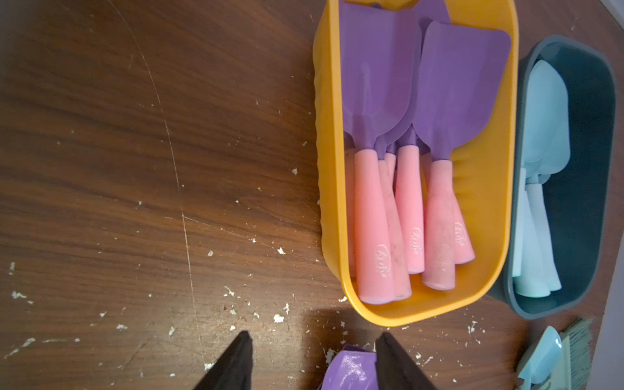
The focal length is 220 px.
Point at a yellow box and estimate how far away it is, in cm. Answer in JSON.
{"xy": [484, 159], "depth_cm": 19.4}
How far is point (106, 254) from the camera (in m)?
0.153
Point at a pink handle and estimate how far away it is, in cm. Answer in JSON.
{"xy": [373, 266], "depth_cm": 16.0}
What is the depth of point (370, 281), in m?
0.157
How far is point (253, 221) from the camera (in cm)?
18.6
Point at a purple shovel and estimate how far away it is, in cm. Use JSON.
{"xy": [378, 33], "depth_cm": 17.2}
